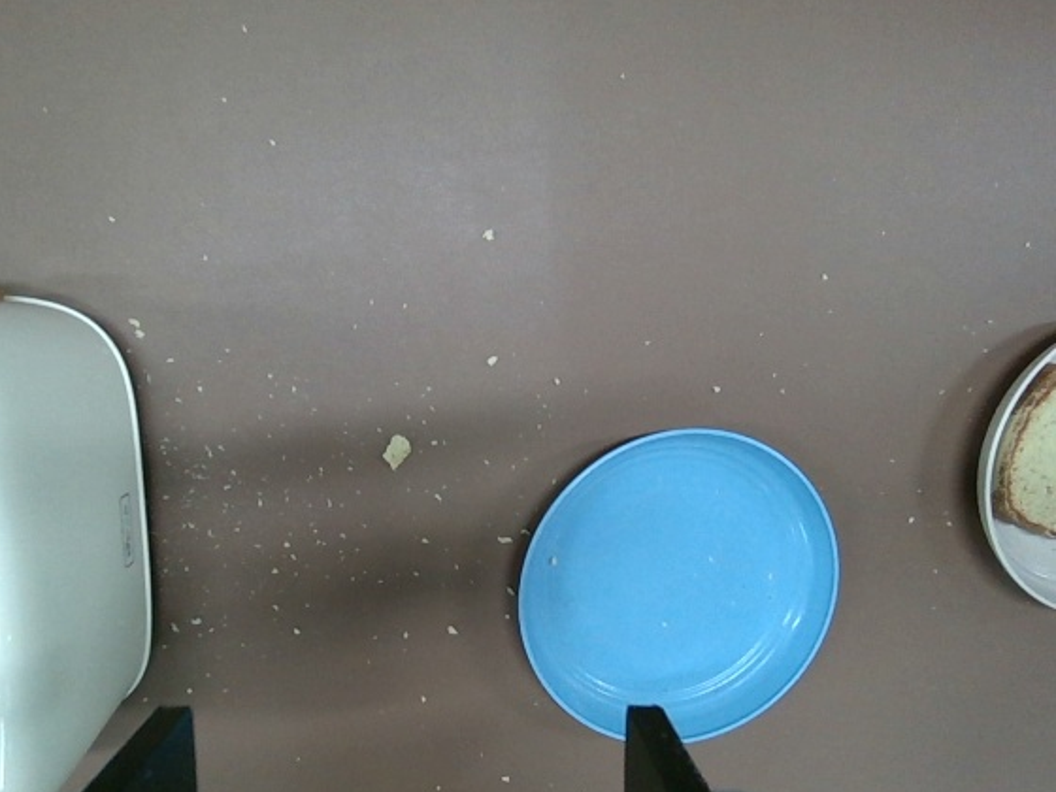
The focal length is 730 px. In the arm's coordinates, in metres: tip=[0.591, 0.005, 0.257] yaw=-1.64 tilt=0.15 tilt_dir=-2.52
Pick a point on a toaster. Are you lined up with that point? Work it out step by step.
Toaster: pixel (2, 532)
Spot straight below the gripper: (396, 461)
Offset right in the picture ≈ -0.140 m
Offset up in the picture ≈ 0.016 m, ignoring height (the point only appears below the landing spot because of the viewpoint)
Picture right, in the arm's axes = (cos(yaw), sin(yaw)) = (cos(-1.64), sin(-1.64)) = (-0.069, -0.998)
Picture up, in the arm's axes = (-sin(yaw), cos(yaw)) = (0.998, -0.069)
Move = offset right × picture right + offset up × picture up = -0.140 × (-0.069, -0.998) + 0.016 × (0.998, -0.069) = (0.026, 0.139) m
Goal = tip + move = (0.591, 0.005) + (0.026, 0.139) = (0.617, 0.144) m
Length of the move = √(0.026² + 0.139²) = 0.141 m
Lined up (within 0.02 m)? 0.141 ≥ 0.02, so no
